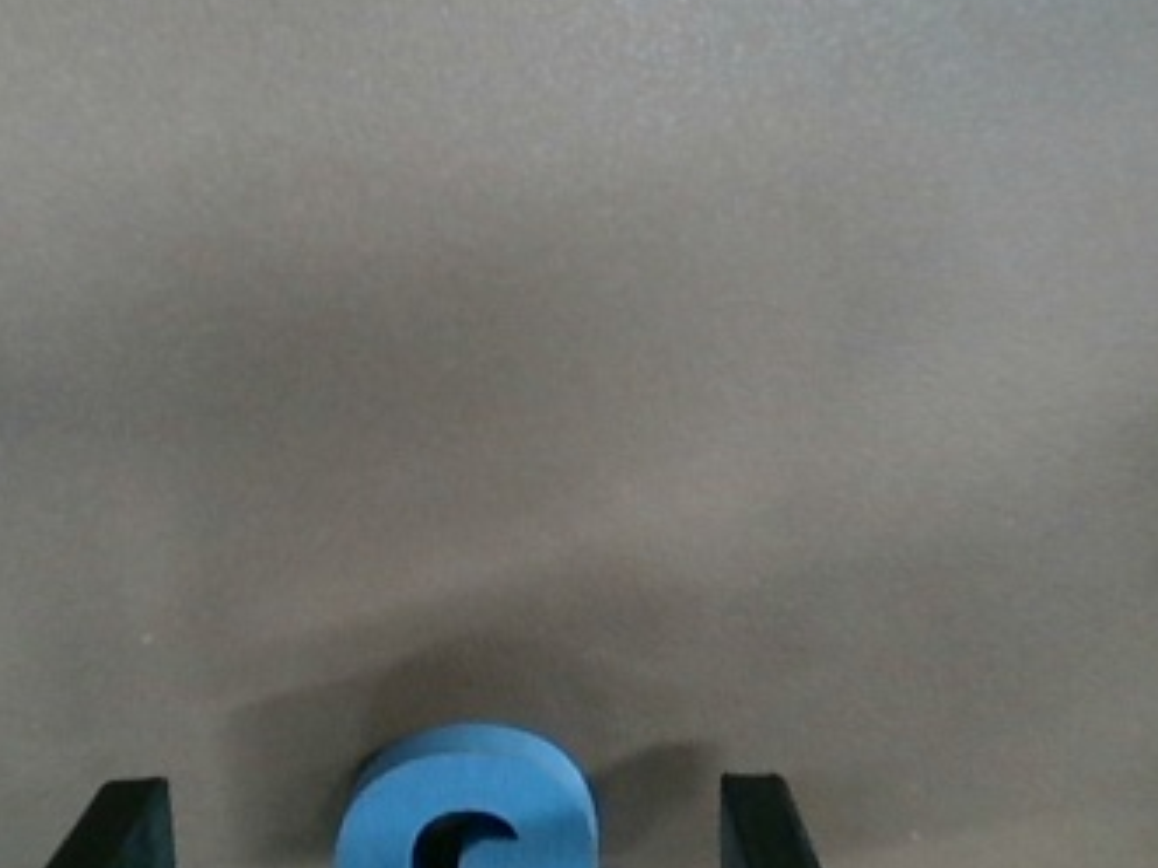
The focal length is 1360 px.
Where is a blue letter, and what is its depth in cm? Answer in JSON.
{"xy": [467, 859], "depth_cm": 16.2}
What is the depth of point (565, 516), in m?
0.162
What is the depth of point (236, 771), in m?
0.167
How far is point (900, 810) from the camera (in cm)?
16.9
